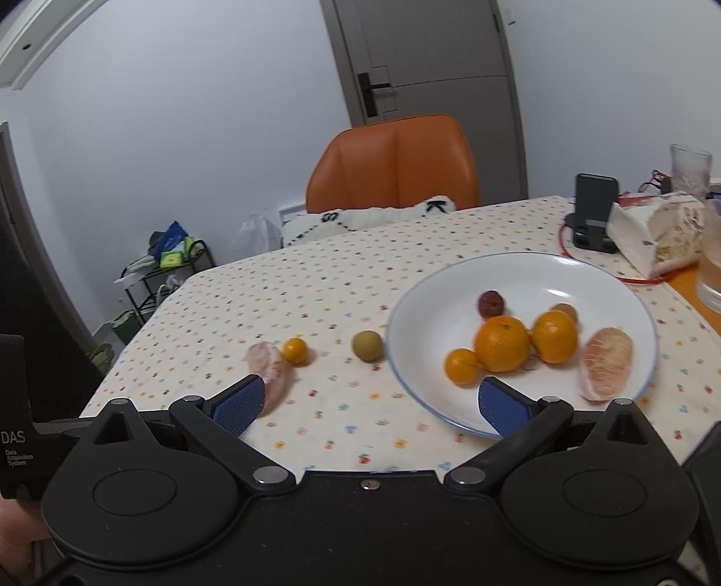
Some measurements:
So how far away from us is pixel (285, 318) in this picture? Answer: Maybe 37.6cm.
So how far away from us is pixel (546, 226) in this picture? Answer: Maybe 42.8cm.
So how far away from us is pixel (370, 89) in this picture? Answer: Maybe 143.0cm.
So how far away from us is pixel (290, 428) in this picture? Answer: Maybe 23.9cm.
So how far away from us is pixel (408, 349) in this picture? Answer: Maybe 24.6cm.
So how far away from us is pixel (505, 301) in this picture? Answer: Maybe 29.1cm.
